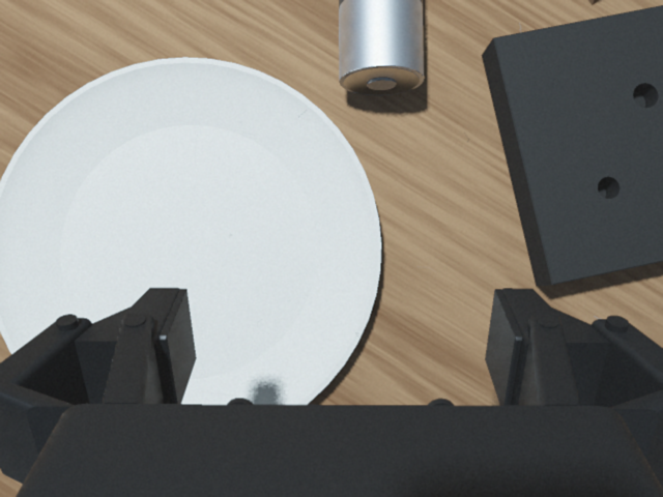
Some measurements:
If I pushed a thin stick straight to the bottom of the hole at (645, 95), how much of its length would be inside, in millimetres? ~9 mm
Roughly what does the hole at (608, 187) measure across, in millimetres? ~9 mm
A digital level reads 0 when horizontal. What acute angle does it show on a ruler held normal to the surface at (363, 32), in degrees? ~60°
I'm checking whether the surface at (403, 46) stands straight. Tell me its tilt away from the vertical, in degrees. ~66°
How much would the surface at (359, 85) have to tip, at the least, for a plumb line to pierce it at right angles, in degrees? ~90°
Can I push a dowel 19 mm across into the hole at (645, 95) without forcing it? no
